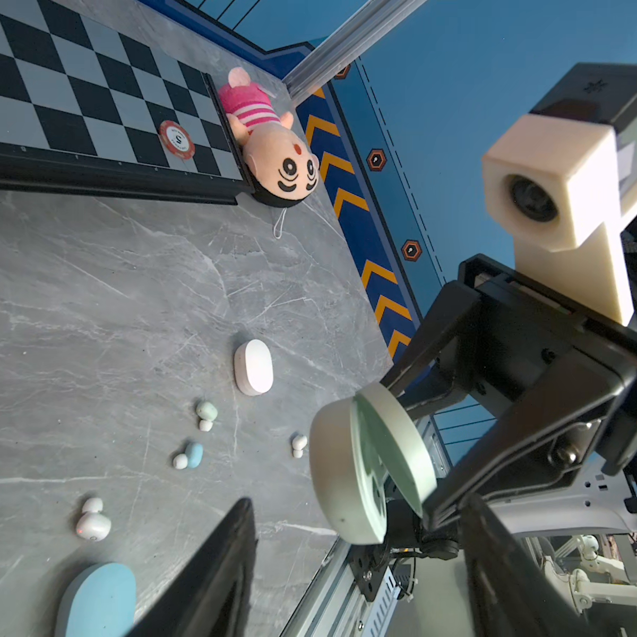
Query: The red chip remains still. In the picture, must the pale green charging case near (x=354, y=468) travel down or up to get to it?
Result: Up.
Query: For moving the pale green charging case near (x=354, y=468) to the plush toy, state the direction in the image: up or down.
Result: Up.
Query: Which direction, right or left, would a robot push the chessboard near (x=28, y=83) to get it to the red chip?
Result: Right.
